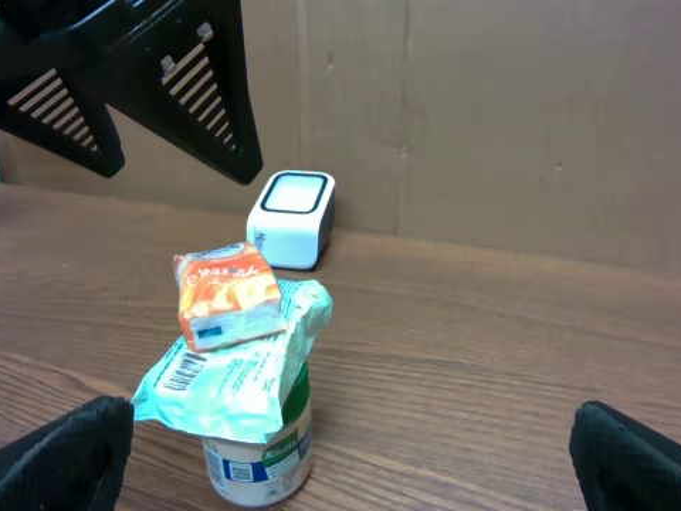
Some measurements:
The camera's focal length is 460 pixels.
If you measured straight from the small white Knorr jar seen at (257, 457) to the cardboard wall seen at (542, 115) with a ruler, what would you get? -> about 0.479 m
Answer this for the image: the cardboard wall seen at (542, 115) closer to the camera than the small white Knorr jar seen at (257, 457)? -> no
Is point (424, 388) nearer the camera than point (280, 342), or is it the reverse? -> point (280, 342)
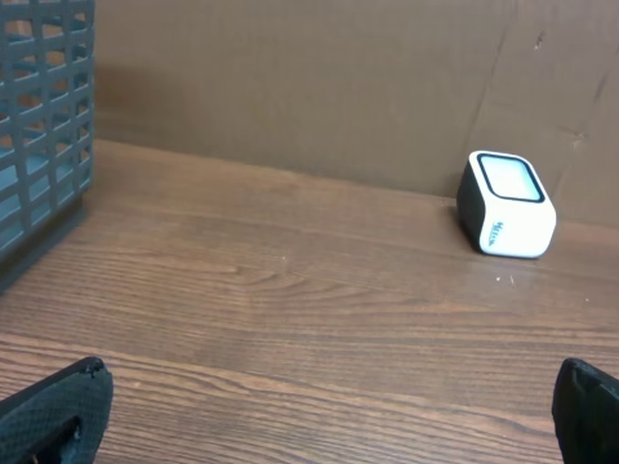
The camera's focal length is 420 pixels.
If you measured straight from point (160, 241) to point (320, 414) with a ruler, what would you get? -> about 0.242 m
Answer this for the image: point (178, 420) closer to the camera than point (329, 90)? -> yes
Is point (160, 241) nearer the camera than point (0, 391), or is it the reverse? -> point (0, 391)
